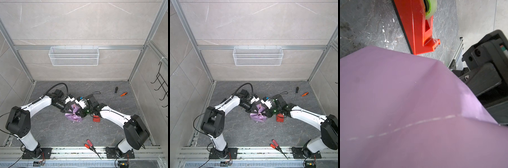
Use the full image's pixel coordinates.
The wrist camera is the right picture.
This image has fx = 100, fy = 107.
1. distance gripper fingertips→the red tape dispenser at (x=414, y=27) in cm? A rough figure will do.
20 centimeters.
